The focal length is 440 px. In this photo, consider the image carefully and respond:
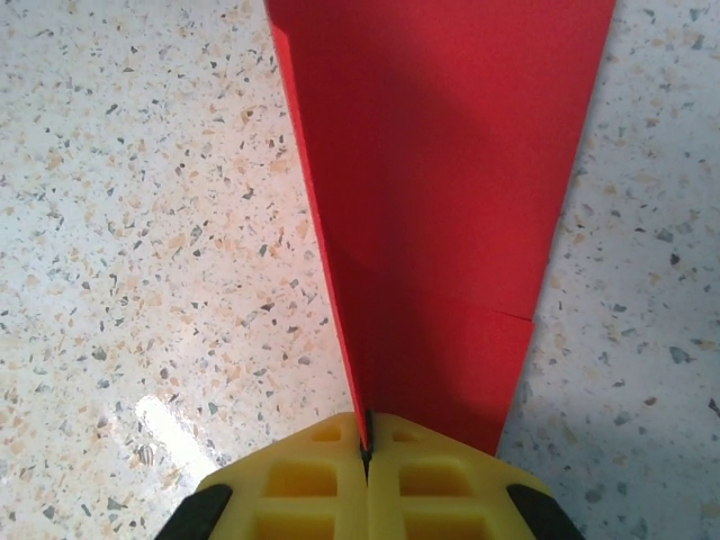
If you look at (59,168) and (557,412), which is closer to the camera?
(557,412)

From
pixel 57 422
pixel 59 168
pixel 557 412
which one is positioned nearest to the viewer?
pixel 557 412

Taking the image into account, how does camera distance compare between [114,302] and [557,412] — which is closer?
[557,412]

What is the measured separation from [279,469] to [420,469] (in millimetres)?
22

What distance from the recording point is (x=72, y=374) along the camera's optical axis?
0.118m

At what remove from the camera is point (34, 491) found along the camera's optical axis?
0.111 meters

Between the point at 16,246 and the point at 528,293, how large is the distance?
0.481 feet

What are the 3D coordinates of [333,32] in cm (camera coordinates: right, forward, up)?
(-0.8, 12.7, 7.0)

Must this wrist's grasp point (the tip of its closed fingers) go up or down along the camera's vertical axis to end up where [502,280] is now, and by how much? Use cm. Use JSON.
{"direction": "up", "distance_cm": 3.3}

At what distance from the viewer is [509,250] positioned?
10.4 centimetres

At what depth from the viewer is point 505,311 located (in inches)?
3.98

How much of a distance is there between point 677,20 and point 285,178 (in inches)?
4.29

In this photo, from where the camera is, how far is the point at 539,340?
99mm

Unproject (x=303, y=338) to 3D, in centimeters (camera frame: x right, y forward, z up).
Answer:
(-1.4, 10.9, -1.6)

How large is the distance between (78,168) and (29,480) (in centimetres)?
8.9

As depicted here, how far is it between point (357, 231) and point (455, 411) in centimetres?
4.9

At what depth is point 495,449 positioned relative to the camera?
94mm

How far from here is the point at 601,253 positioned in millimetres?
101

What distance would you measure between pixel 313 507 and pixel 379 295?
0.057m

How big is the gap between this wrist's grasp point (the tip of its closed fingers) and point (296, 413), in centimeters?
2.1

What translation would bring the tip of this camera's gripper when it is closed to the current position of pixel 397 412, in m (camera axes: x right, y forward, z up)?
(0.007, 0.006, 0.004)

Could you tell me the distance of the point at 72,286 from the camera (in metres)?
0.125

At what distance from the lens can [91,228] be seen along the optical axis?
128 mm

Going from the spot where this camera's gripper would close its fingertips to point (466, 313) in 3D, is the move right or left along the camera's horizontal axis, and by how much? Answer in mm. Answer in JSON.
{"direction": "right", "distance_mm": 23}

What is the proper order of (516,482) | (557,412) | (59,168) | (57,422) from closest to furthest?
(516,482)
(557,412)
(57,422)
(59,168)

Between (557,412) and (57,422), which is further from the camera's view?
(57,422)

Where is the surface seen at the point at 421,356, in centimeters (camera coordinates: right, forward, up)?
(1.4, 10.1, -1.9)
